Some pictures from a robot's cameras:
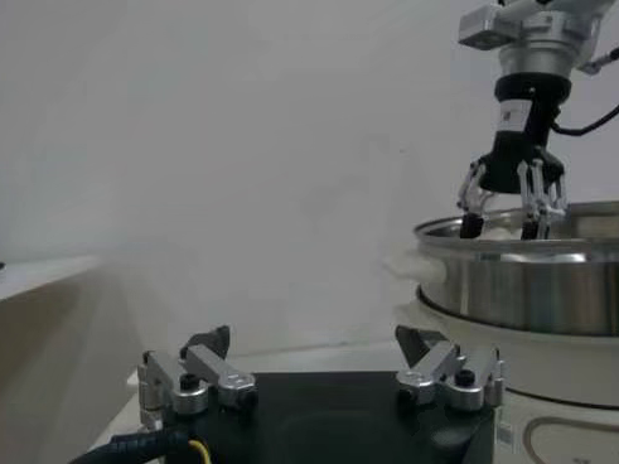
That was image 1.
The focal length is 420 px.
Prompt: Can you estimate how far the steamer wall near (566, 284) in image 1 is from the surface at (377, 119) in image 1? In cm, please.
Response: 44.5

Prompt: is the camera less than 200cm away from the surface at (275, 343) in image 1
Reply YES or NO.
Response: YES.

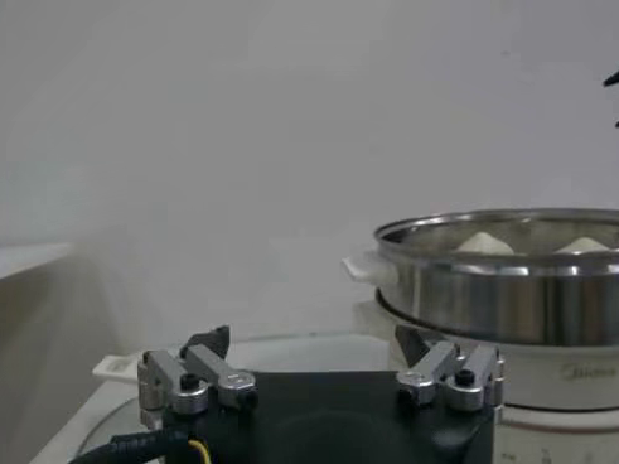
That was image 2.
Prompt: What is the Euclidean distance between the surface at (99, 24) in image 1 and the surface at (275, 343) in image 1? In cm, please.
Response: 62.0

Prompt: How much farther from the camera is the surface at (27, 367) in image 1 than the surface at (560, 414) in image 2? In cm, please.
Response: 39.7

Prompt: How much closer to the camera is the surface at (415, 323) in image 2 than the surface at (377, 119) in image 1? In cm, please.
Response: 29.7

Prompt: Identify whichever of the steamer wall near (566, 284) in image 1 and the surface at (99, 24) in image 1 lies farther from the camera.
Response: surface at (99, 24) in image 1

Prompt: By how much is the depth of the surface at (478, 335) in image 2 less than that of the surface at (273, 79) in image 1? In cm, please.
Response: 33.2

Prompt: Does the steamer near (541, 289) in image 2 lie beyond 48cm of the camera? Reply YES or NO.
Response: NO.

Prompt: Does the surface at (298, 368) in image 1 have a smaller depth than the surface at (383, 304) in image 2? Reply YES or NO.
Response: NO.

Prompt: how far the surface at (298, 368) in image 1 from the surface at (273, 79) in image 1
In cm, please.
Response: 47.1

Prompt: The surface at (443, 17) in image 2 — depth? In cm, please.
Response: 68.6

